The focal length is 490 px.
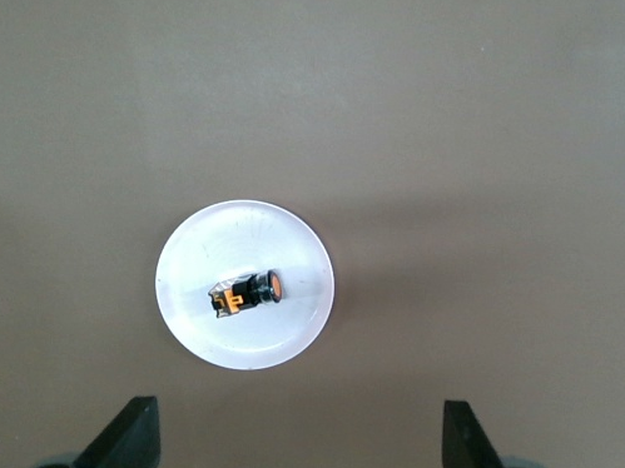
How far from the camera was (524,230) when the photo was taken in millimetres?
518

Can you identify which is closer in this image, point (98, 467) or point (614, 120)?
point (98, 467)

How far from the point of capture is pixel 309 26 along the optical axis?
0.48 meters

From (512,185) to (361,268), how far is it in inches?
7.29

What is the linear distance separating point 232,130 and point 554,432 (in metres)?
0.51

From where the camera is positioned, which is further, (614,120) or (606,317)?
(606,317)

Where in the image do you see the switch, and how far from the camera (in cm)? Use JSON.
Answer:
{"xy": [247, 292], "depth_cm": 49.0}

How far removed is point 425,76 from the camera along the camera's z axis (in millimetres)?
488

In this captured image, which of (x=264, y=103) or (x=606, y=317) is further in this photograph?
(x=606, y=317)

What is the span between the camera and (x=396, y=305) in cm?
53.3

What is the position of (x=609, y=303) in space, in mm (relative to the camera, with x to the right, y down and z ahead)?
(339, 79, 533)

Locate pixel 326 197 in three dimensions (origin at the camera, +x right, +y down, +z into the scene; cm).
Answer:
(1.5, -3.9, 51.1)

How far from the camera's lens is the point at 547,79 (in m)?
0.49

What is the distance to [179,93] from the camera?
491mm

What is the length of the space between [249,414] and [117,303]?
19.3cm

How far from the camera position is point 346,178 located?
1.664 ft

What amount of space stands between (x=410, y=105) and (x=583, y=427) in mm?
434

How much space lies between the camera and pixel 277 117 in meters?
0.50
